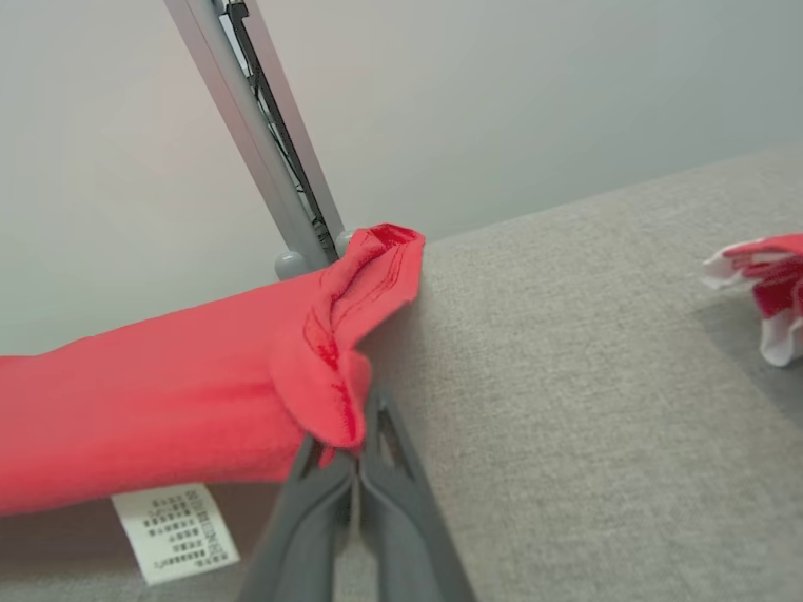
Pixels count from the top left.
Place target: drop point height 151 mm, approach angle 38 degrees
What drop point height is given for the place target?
151 mm

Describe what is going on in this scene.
A gripper with dark grey fingers is pinching a piece of cloth and holding it up over a grey, textured surface. More cloth is partly visible at the right edge. Behind them are a pale, plain wall and a leaning metal post with cables running along it.

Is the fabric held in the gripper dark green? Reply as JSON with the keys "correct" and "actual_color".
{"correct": false, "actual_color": "red"}

How far is the care label at <175, 531> from me, looking through this camera? Roughly is fine.
about 13 cm

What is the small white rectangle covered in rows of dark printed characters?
A fabric care label

